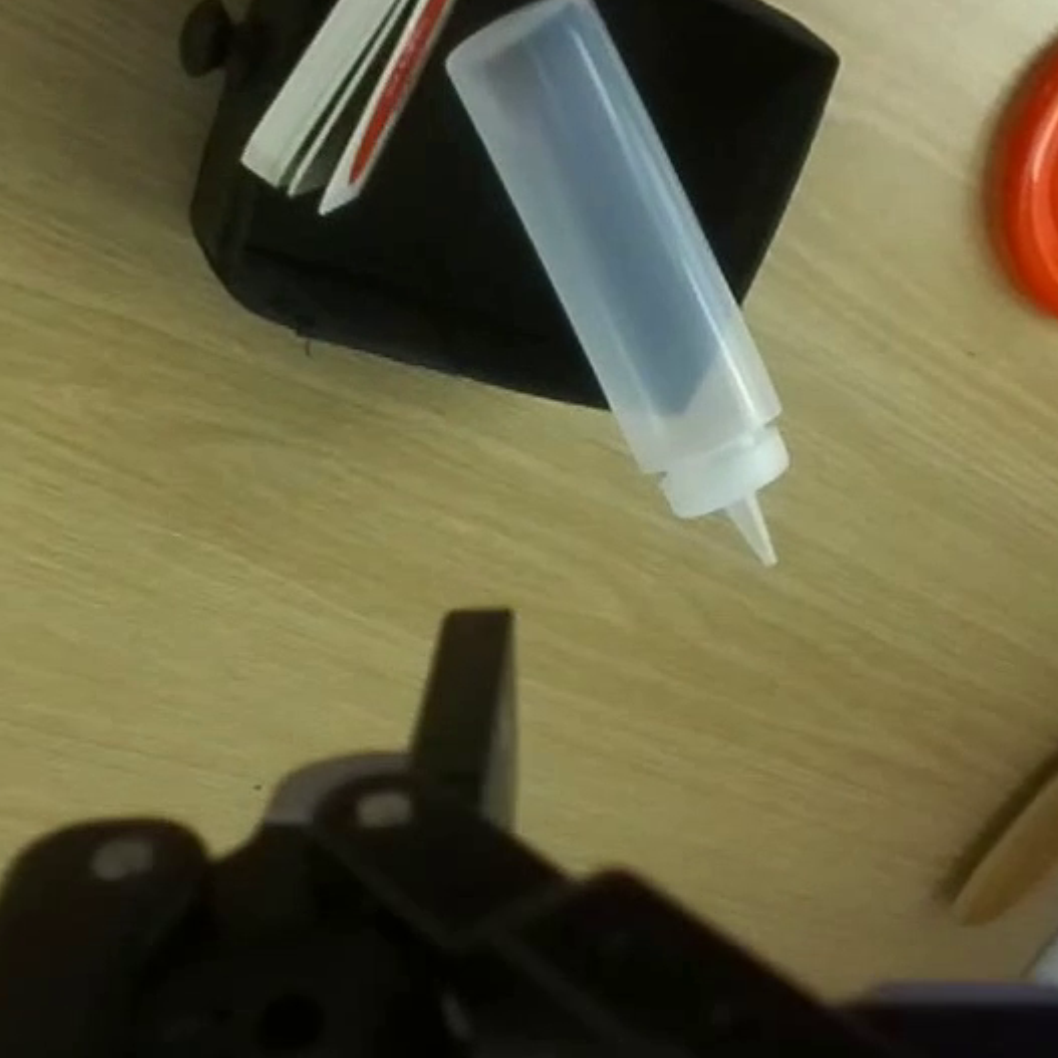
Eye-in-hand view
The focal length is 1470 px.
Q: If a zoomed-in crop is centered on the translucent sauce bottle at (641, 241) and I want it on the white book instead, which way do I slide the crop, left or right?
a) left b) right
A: a) left
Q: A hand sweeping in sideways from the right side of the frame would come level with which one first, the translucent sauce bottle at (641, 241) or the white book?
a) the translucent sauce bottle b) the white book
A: a) the translucent sauce bottle
